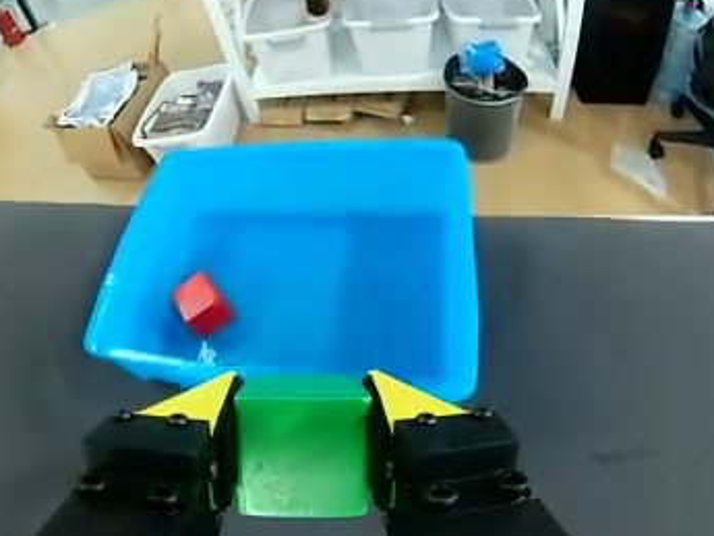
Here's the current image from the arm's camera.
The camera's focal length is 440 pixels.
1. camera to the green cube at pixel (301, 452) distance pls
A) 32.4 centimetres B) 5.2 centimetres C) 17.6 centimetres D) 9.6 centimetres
D) 9.6 centimetres
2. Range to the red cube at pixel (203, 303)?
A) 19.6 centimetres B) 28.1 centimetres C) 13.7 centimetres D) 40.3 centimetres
B) 28.1 centimetres
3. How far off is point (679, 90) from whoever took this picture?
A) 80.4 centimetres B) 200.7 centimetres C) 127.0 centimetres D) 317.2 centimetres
C) 127.0 centimetres
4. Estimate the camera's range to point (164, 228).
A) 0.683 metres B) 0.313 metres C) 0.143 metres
B) 0.313 metres
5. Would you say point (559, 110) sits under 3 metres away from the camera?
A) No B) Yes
B) Yes
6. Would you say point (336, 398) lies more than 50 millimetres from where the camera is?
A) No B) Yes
B) Yes
